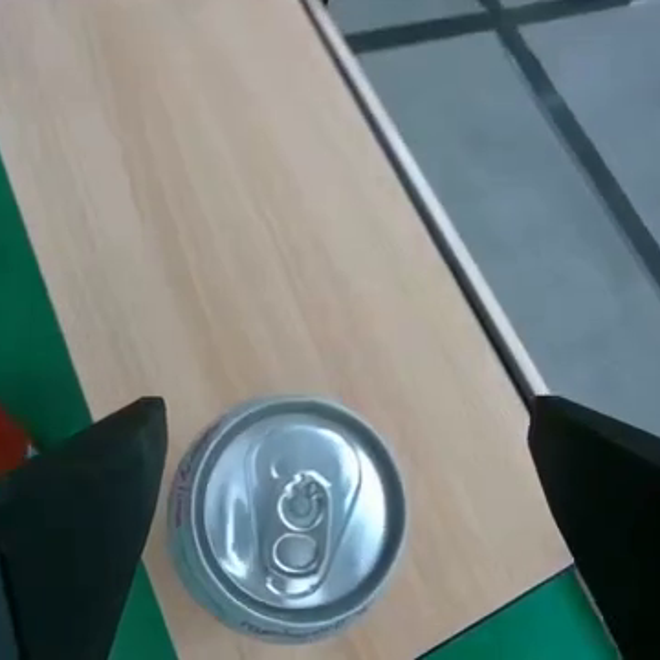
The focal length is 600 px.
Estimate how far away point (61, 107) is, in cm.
31.1
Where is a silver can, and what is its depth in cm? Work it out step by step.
Location: (286, 503)
Edges: (209, 611), (365, 424)
Apparent span = √((365 − 209)² + (611 − 424)²) = 244 px
Physical span ≈ 5.9 cm
Distance from the camera = focal length × physical span ÷ apparent span = 600 × 5.9 ÷ 244 = 14.5 cm
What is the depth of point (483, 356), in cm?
30.6
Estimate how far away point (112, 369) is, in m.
0.269
